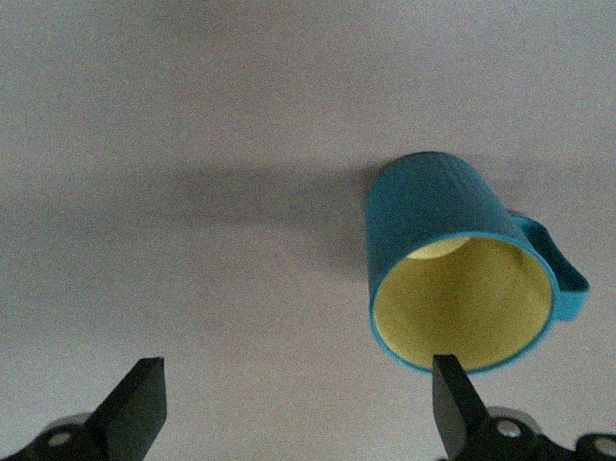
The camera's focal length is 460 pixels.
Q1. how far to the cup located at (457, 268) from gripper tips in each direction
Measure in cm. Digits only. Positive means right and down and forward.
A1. [+9.0, -0.5, +11.2]

